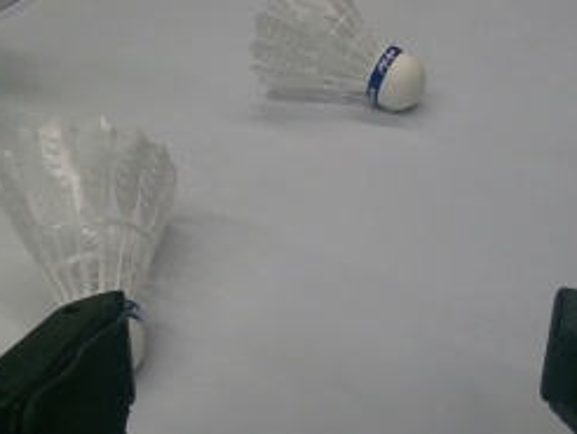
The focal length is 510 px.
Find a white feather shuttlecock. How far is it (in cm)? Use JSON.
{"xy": [322, 52], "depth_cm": 23.6}
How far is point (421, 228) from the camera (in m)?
0.195
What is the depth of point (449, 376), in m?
0.153
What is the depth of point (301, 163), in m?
0.230
